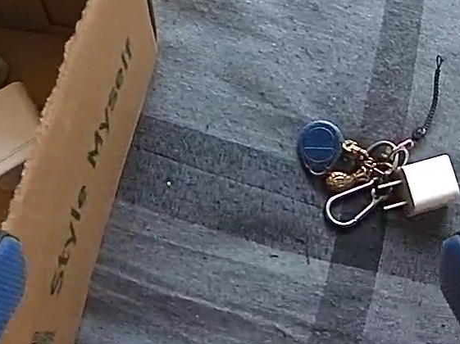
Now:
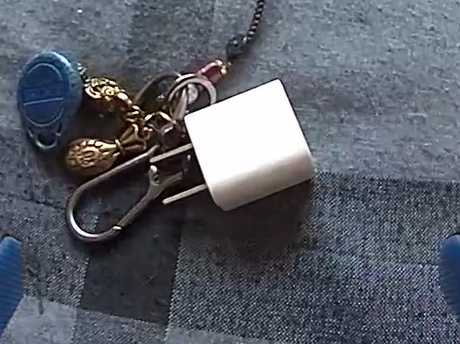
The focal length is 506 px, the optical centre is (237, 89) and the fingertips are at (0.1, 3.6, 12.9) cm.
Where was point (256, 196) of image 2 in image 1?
[430, 209]
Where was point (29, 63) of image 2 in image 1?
[310, 125]
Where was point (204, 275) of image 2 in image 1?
[396, 247]
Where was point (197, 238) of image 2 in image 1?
[393, 228]
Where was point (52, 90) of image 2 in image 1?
[326, 143]
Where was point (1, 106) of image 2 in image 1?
[285, 146]
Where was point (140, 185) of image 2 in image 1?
[365, 198]
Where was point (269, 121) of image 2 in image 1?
[442, 174]
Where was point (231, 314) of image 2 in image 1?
[408, 268]
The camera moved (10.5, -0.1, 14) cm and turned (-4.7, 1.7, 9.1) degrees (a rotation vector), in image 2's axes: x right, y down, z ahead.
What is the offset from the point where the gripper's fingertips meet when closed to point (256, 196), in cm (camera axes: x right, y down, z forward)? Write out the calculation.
Match in image 1: (430, 209)
Lens distortion: too large to triangulate
Depth ≈ 13.7 cm
Right of the camera = (x − centre x) × depth / focal length = (256 − 237) × 13.7 / 506 = 0.5 cm
Down from the camera = (y − centre y) × depth / focal length = (196 − 89) × 13.7 / 506 = 2.9 cm
Offset = (right, down, depth) − fingertips = (0.5, 2.9, 13.7) − (0.1, 3.6, 12.9) = (0.4, -0.7, 0.8) cm
Between the fingers? maybe
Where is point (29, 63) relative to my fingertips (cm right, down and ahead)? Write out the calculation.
Match in image 1: (310, 125)
Lens distortion: significant, but it mostly cancels in the depth
With the camera's turn undone = (310, 125) rotated by (4.7, -1.7, -9.1) degrees = (296, 73)
Shift in x = 296 − 29 = 267 px
Pixels from centre = 296 − 237 = 59 px
Depth = (focal length × move right − pixels from centre × move ahead) / shift = (506 × 10.5 − 59 × 14) / 267 = (5313 − 826) / 267 = 4487 / 267 = 16.8 cm
Right of the camera ≈ -7.4 cm
Down from the camera ≈ -0.9 cm
Offset = (right, down, depth) − fingertips = (-7.4, -0.9, 16.8) − (0.1, 3.6, 12.9) = (-7.5, -4.5, 3.9) cm
Between the fingers? no
